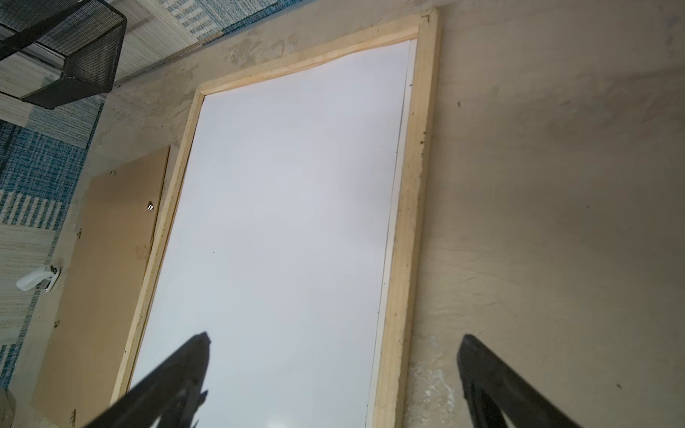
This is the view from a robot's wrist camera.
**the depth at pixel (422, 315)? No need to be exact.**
The depth is 18 centimetres.

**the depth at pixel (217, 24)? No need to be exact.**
The depth is 42 centimetres.

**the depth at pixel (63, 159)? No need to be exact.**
The depth is 62 centimetres.

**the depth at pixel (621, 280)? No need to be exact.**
The depth is 14 centimetres.

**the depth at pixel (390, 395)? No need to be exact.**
The depth is 18 centimetres.

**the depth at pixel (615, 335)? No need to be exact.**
The depth is 14 centimetres.

